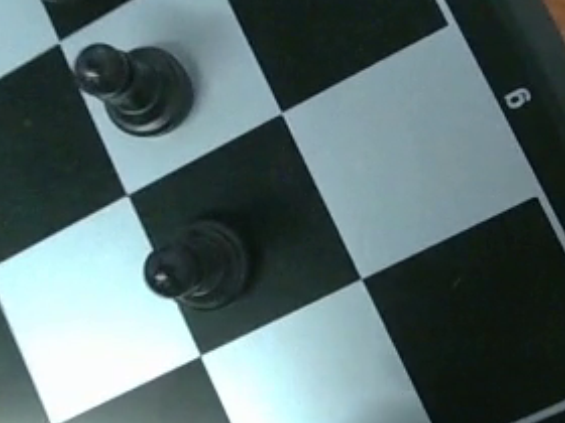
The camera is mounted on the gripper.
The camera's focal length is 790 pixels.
the point at (x=487, y=53) depth (from camera) ... 129 millimetres.
the point at (x=410, y=214) depth (from camera) ... 131 millimetres.
the point at (x=99, y=349) depth (from camera) ... 143 millimetres.
the point at (x=51, y=87) depth (from camera) ... 147 millimetres.
the point at (x=65, y=367) depth (from camera) ... 144 millimetres.
the point at (x=269, y=409) depth (from camera) ... 135 millimetres.
3D dist the point at (x=269, y=409) to the point at (x=51, y=87) ... 71 millimetres.
lens-to-point at (x=525, y=11) distance ... 129 millimetres.
